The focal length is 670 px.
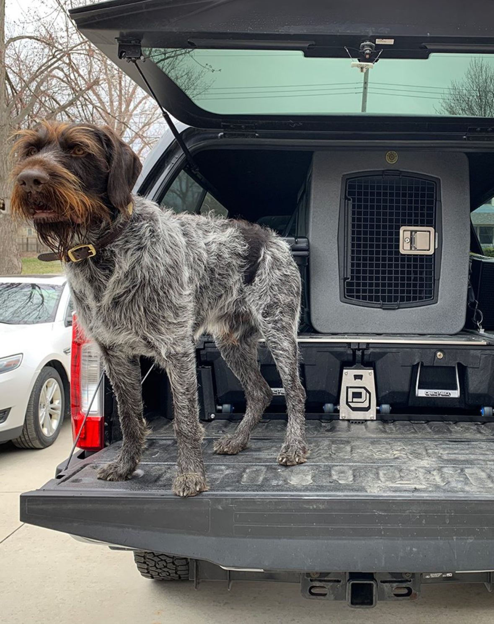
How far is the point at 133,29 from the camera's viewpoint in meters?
2.48

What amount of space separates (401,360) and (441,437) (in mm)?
432

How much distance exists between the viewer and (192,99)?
3533 millimetres

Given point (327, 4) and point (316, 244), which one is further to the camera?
point (316, 244)

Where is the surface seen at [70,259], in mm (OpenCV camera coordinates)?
(-717, -215, 2734)

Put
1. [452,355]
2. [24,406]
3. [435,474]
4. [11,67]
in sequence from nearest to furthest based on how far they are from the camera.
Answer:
[435,474]
[452,355]
[24,406]
[11,67]

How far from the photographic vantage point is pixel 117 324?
2.83 meters

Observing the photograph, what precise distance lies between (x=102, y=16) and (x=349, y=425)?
2.26m

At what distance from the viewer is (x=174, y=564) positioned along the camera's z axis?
3.36m

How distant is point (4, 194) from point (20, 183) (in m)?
12.7

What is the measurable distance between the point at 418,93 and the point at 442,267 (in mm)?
1006

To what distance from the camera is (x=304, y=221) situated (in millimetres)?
4340

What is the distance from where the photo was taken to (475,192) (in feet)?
15.7

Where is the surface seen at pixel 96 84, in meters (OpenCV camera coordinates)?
(-3.23, -4.88, 14.45)

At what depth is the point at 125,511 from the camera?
248cm

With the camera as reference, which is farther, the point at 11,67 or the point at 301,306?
the point at 11,67

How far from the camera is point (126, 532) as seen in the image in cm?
247

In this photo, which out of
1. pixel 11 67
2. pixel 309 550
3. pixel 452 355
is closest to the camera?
pixel 309 550

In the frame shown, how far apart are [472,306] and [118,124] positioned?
603 inches

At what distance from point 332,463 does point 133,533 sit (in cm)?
96

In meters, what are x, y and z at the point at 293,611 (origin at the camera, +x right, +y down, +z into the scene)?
(0.23, 1.47, 3.29)

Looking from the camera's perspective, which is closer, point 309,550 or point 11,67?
point 309,550

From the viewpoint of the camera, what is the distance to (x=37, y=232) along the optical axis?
8.63 ft
